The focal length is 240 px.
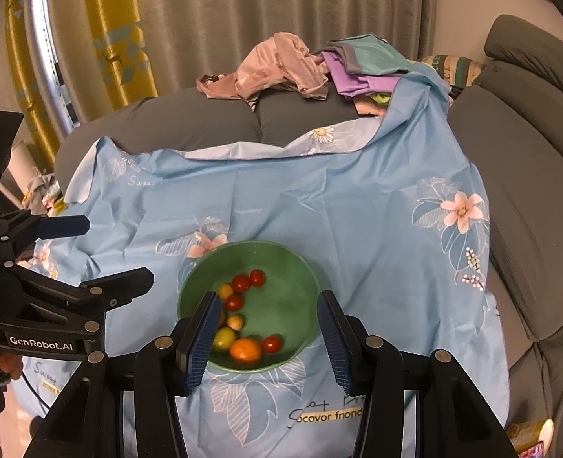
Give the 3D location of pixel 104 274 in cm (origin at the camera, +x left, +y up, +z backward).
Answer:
(39.7, -10.1, -43.1)

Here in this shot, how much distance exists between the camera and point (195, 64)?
0.810m

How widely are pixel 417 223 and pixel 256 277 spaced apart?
0.387 meters

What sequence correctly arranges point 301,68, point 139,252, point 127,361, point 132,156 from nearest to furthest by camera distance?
point 127,361, point 139,252, point 301,68, point 132,156

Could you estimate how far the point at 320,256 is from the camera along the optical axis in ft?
1.474

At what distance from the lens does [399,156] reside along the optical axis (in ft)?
1.852

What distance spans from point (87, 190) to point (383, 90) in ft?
3.075

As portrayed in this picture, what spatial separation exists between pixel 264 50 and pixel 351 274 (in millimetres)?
612

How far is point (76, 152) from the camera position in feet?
1.852

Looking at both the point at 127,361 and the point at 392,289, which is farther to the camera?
the point at 392,289

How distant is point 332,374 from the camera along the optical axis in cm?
30.3

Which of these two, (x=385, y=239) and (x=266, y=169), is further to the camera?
(x=266, y=169)

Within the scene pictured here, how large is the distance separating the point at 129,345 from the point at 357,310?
406 mm

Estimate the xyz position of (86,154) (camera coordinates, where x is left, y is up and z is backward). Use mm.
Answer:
(601, 237, -543)

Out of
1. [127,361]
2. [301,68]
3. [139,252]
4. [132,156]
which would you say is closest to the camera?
[127,361]

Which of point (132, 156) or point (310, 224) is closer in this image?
point (310, 224)

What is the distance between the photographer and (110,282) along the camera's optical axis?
107mm

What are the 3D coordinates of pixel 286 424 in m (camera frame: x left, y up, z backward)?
(-0.011, -0.266, -0.251)

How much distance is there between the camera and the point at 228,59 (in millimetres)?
816

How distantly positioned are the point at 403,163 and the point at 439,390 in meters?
0.623

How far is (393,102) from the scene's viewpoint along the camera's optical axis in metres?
0.485

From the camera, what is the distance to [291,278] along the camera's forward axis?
1.283ft

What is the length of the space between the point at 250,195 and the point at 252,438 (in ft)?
1.615
